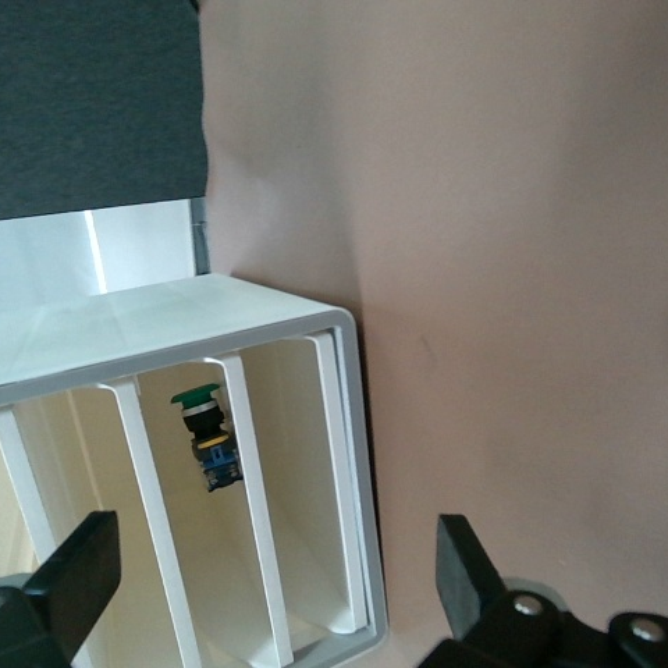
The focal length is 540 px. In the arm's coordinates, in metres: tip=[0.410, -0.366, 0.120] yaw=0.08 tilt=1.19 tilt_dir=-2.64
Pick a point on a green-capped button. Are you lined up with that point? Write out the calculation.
Green-capped button: at (198, 401)
Going straight down, the gripper lands at: (584, 434)
Gap right in the image ≈ -0.242 m
Gap up in the image ≈ -0.100 m, after correcting for the viewing angle (in raw pixels, the point is above the landing spot)
Image right, in the arm's axes = (cos(yaw), sin(yaw)) = (cos(0.08), sin(0.08)) = (0.997, 0.080)
Image up, in the arm's axes = (-sin(yaw), cos(yaw)) = (-0.080, 0.997)
Move = gap right × image right + gap up × image up = -0.242 × (0.997, 0.080) + (-0.100) × (-0.080, 0.997) = (-0.233, -0.119) m
Target = tip + move = (0.410, -0.366) + (-0.233, -0.119) = (0.177, -0.485) m
Length of the move = √((-0.233)² + (-0.119)²) = 0.262 m
Lined up (within 0.02 m)? 0.262 ≥ 0.02, so no
